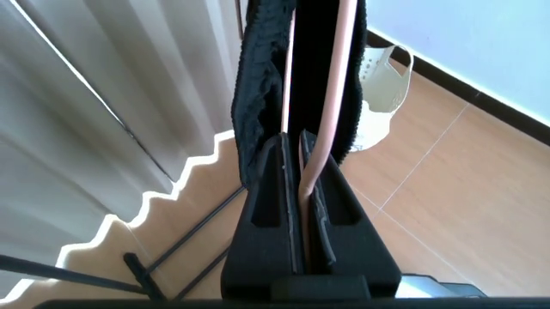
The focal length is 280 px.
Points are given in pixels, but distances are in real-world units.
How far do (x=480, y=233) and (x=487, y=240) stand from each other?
3.2cm

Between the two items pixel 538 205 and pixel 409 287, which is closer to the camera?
pixel 409 287

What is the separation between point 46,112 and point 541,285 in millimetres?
1695

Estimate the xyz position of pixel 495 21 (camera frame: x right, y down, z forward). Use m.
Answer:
(0.926, -0.560, 1.147)

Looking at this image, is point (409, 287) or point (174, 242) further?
point (174, 242)

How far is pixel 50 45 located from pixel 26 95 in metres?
0.14

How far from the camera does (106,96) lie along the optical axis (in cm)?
80.9

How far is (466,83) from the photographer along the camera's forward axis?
1.38m

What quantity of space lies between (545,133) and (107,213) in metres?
1.93

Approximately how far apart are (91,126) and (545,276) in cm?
164.8

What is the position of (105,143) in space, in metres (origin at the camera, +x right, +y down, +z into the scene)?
(-0.552, -0.038, 0.910)

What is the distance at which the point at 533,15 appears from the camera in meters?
1.04

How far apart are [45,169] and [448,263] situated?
1.42 m

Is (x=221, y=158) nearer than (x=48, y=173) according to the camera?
No

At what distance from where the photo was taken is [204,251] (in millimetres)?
1128

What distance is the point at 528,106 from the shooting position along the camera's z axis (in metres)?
1.25

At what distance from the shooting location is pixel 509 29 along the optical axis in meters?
1.12

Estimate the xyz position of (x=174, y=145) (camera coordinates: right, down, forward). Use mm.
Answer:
(-410, -41, 1162)

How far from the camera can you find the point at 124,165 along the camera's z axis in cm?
102.5

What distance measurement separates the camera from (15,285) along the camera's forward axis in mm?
1003

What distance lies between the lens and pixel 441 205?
1.17 meters
